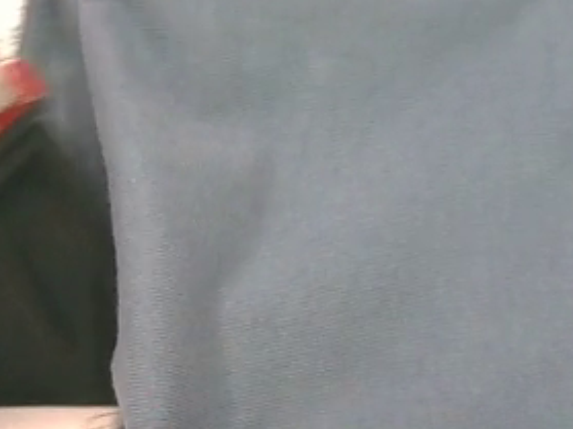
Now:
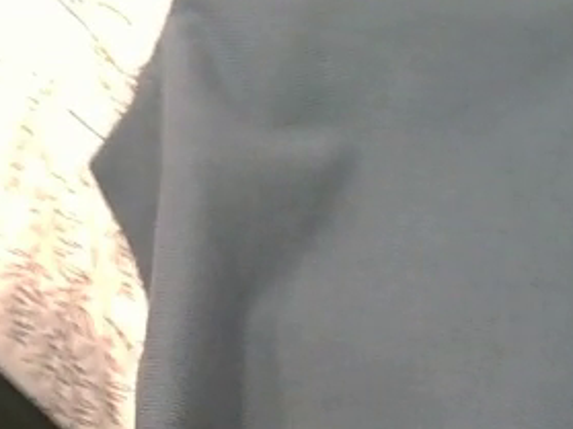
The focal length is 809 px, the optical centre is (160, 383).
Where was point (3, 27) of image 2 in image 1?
out of view
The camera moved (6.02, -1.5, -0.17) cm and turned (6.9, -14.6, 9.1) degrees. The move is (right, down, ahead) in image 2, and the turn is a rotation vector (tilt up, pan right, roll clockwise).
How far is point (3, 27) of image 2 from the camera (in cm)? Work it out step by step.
In image 1: out of view, so can't triangulate
Estimated depth ≈ 24.2 cm
